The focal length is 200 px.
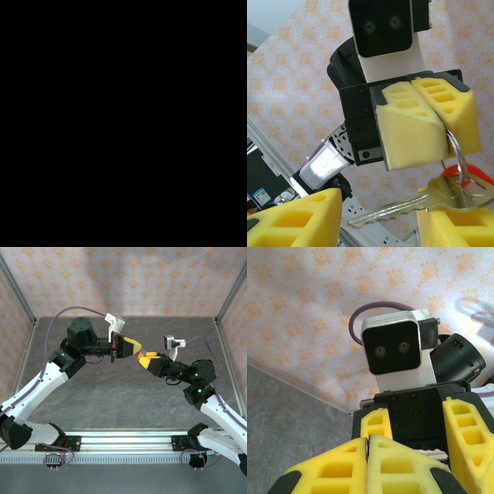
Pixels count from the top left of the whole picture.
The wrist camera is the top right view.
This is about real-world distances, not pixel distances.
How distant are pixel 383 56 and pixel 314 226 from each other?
121mm

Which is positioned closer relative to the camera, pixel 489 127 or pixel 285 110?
pixel 489 127

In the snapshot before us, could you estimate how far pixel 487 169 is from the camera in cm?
73.0

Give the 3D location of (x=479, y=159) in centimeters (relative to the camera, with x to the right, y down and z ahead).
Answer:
(40.7, 13.5, 73.0)

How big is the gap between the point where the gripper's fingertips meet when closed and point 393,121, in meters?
0.036

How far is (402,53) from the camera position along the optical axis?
14.9 centimetres

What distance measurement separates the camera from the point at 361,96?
0.502 ft

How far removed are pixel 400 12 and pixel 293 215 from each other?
13.4cm

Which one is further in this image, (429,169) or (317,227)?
(429,169)

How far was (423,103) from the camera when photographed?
98 millimetres

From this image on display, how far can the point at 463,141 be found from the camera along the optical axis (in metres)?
0.088

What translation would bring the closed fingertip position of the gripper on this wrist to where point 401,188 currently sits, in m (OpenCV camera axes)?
(0.113, 0.216, 0.672)

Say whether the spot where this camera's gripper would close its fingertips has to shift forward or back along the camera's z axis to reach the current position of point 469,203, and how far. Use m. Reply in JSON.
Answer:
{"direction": "back", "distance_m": 0.024}

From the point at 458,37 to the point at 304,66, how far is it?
0.572 m

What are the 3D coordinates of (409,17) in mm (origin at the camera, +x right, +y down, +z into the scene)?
(27, -74, 137)

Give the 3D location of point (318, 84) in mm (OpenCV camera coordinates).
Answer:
(-193, -146, 761)

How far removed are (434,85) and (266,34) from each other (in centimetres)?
287.4

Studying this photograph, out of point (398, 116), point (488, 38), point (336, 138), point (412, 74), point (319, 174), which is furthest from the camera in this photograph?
point (488, 38)

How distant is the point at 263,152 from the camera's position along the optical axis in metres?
0.781

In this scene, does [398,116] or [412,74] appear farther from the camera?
[412,74]

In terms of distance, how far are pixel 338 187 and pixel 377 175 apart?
0.316 metres

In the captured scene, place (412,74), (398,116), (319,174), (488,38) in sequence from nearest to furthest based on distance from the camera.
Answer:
(398,116) < (412,74) < (319,174) < (488,38)

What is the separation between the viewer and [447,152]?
0.264ft

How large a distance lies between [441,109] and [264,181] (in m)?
0.974

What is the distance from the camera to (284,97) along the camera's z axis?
2.561 feet

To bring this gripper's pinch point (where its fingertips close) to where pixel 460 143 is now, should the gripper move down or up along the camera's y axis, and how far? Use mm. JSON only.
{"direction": "up", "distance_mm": 26}

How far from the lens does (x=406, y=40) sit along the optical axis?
0.144 m
